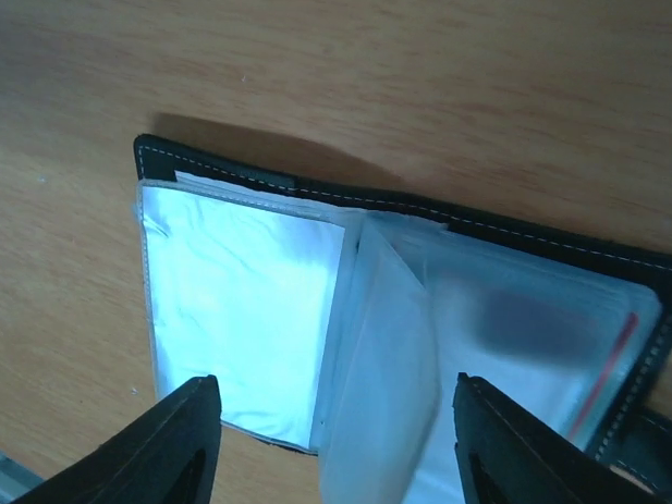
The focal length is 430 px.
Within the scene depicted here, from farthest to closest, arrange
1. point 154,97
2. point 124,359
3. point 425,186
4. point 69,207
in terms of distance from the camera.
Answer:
point 124,359, point 69,207, point 154,97, point 425,186

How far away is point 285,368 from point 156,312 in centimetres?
4.6

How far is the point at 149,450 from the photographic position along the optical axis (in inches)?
2.45

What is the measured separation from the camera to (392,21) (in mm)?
101

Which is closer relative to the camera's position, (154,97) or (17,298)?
(154,97)

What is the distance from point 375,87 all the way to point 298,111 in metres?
0.02

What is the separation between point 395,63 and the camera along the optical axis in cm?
10.4

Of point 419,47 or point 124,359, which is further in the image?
point 124,359

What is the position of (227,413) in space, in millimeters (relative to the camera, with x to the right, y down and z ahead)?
(-39, 58, 155)

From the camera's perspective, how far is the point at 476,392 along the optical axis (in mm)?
82

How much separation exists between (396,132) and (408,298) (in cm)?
4.3

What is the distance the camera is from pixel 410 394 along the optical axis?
0.11 m

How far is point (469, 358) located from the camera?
11.2 cm

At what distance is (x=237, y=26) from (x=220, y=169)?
3.9 cm

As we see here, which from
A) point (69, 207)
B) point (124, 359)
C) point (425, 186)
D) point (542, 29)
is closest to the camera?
point (542, 29)

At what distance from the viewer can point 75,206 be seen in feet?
0.53

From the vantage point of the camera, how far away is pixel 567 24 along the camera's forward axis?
0.09m

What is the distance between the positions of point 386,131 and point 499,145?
28 mm

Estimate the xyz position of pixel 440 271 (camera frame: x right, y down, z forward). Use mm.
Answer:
(27, 5, 109)

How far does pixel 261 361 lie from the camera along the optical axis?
0.457ft

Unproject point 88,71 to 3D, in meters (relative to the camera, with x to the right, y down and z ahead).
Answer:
(-0.081, -0.059, 0.137)

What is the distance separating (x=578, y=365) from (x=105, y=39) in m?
0.17

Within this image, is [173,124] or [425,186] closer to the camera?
[425,186]
